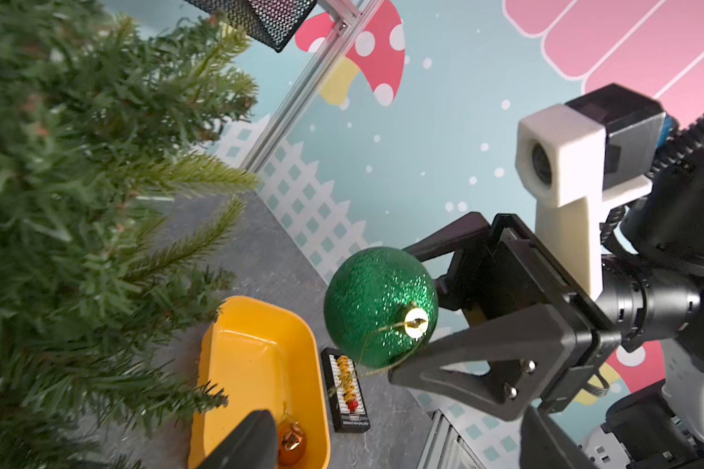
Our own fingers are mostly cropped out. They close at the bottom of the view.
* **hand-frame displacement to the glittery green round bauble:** left 0.00m; up 0.01m; forward 0.06m
